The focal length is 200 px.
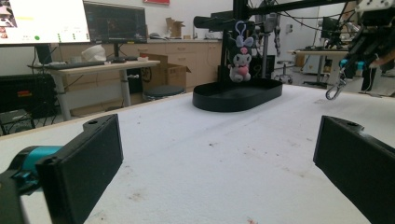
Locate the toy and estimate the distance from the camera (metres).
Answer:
(241, 60), 0.532 metres

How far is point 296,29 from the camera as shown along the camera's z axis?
14.231 ft

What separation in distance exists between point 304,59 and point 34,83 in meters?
4.89

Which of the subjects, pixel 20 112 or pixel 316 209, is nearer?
pixel 316 209

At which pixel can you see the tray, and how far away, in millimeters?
(219, 101), 418 millimeters

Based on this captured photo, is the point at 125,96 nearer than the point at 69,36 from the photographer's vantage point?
No

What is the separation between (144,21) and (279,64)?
3.42 meters

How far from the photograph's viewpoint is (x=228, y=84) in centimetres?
61.9

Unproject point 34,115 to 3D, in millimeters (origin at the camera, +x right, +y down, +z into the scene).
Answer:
(-1790, 37, 2201)

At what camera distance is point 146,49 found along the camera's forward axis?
2645mm

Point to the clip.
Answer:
[331,90]

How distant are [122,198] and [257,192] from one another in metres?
0.13

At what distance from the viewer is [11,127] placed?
4.288ft

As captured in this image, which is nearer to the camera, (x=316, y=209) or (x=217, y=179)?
(x=316, y=209)

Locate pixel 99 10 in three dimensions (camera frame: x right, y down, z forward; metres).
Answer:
(-0.820, -0.840, 1.668)

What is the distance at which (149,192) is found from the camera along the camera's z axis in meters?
0.20

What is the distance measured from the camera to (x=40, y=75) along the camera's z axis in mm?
2139

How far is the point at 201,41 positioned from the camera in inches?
125.74

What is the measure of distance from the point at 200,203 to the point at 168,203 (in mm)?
29

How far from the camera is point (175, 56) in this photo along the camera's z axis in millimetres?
2965
